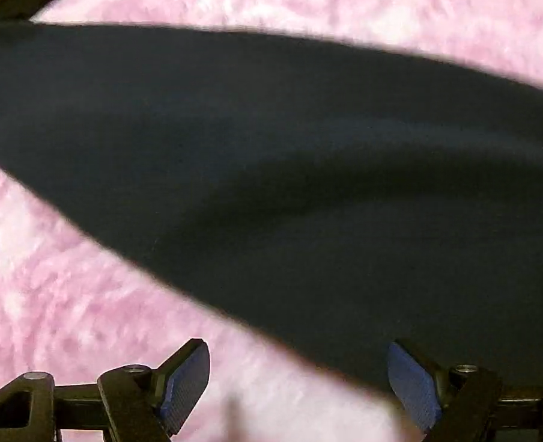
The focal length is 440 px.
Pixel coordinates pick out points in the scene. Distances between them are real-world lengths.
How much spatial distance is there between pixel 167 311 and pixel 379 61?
0.202 metres

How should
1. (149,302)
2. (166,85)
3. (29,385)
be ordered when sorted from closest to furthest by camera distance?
(29,385) → (149,302) → (166,85)

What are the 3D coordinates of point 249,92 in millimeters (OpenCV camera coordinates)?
(-14, -82, 280)

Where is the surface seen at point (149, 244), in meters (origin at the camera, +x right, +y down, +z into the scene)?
(-0.067, 0.012, 0.242)

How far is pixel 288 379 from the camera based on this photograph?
198 mm

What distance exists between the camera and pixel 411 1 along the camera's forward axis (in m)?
0.305

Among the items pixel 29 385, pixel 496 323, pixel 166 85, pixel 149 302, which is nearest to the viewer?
pixel 29 385

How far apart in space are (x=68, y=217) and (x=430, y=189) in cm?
21.3

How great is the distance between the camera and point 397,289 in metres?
0.206

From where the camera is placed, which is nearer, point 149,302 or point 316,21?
point 149,302

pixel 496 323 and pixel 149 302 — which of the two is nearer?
pixel 496 323

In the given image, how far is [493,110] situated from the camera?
0.242 m

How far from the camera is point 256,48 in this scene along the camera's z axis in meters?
0.301

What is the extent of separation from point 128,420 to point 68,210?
0.718ft

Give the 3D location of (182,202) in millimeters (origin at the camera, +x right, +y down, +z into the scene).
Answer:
(-50, -11, 250)

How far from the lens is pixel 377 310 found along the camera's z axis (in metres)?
0.204

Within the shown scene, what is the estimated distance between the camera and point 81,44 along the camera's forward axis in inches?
13.62

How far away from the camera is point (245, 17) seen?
12.67 inches

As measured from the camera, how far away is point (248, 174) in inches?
9.82

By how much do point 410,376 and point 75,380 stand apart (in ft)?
0.590

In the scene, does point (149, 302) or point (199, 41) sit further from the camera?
point (199, 41)

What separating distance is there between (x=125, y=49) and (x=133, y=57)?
16 mm

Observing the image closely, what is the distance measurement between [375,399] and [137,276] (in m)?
0.138
